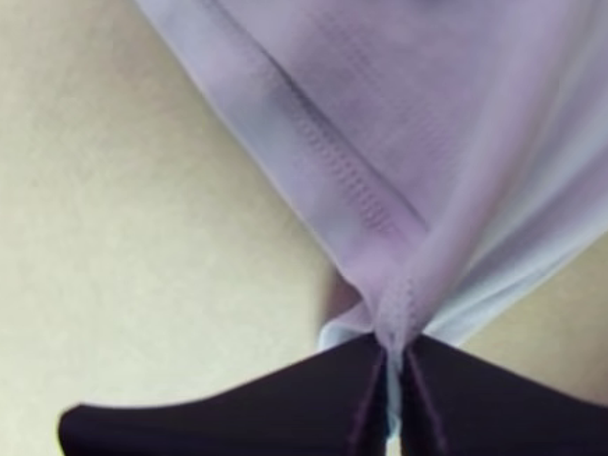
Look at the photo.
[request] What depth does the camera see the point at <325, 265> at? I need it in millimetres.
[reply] Roughly 121 millimetres
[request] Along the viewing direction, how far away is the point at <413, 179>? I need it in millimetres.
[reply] Roughly 114 millimetres
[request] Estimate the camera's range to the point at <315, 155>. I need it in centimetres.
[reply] Roughly 11.4 centimetres
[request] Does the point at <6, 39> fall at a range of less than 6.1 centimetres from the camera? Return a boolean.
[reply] False
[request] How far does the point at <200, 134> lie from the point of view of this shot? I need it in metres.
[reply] Roughly 0.113 metres
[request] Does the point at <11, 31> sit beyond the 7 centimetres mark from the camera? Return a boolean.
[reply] True
